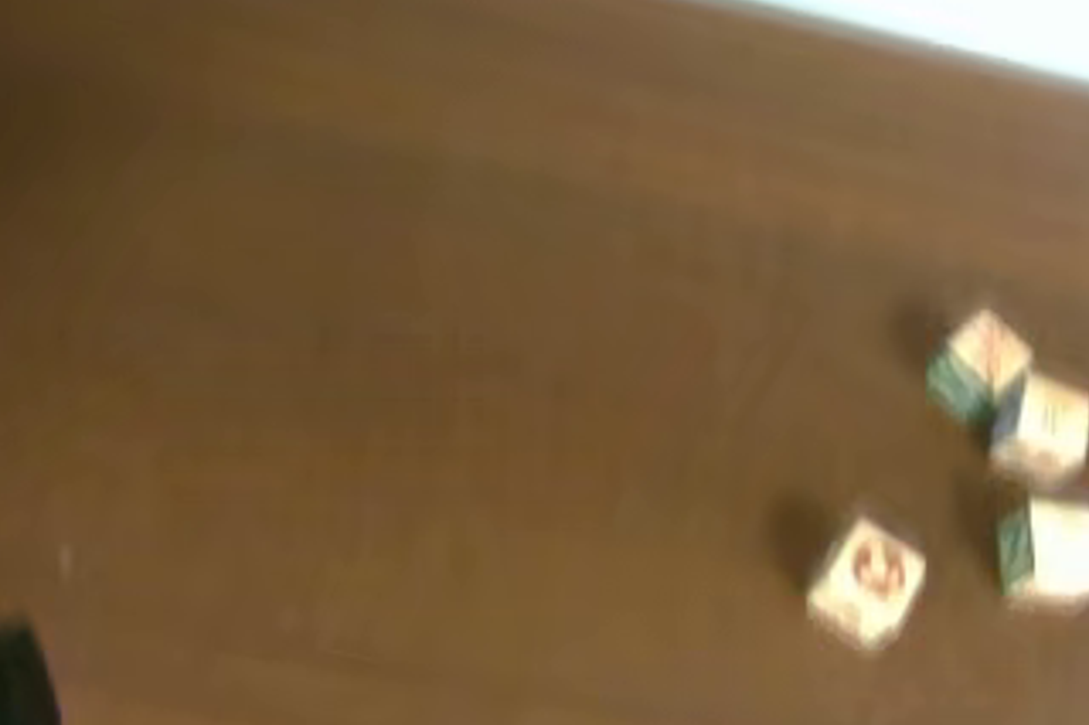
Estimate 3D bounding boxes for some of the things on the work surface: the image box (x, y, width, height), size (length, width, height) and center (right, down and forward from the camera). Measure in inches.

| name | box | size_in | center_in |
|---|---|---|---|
| small wooden cube | [807, 517, 119, 133] | [1.5, 1.2, 1.2] | [4.9, 3.4, 16.9] |
| small wooden cube | [929, 310, 102, 115] | [1.3, 1.2, 1.2] | [7.5, 0.2, 19.0] |

